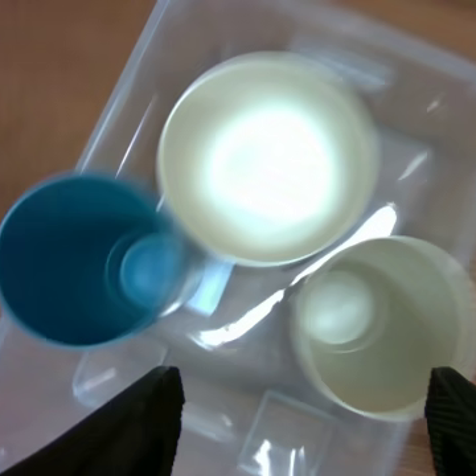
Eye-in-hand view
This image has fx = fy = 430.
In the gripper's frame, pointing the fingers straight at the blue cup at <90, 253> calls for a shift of 15.2 cm left and 7.0 cm down.
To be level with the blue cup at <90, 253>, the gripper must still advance 20.6 cm.
